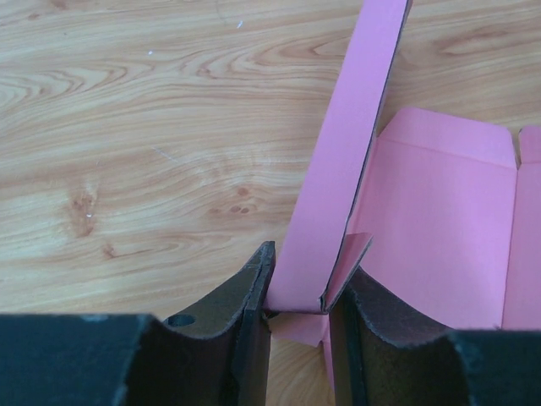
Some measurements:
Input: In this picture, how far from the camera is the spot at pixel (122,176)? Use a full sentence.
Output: In this image, the depth of the spot at pixel (122,176) is roughly 8.7 inches.
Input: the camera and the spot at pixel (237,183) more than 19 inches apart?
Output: Nope.
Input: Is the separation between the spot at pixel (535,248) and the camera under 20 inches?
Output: Yep.
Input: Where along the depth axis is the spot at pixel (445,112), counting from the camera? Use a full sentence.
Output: In this image, the depth of the spot at pixel (445,112) is roughly 8.2 inches.
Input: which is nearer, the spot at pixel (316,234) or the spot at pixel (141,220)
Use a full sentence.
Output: Checking the spot at pixel (316,234) against the spot at pixel (141,220), the one with less depth is the spot at pixel (316,234).
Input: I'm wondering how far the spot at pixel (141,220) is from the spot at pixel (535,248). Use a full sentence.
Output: The 3D distance between the spot at pixel (535,248) and the spot at pixel (141,220) comes to 8.1 inches.
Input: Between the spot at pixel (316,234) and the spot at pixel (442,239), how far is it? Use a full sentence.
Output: Going straight from the spot at pixel (442,239) to the spot at pixel (316,234) covers 4.3 inches.
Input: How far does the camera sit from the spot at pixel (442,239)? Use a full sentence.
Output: The estimated depth of the spot at pixel (442,239) from the camera is 7.0 inches.
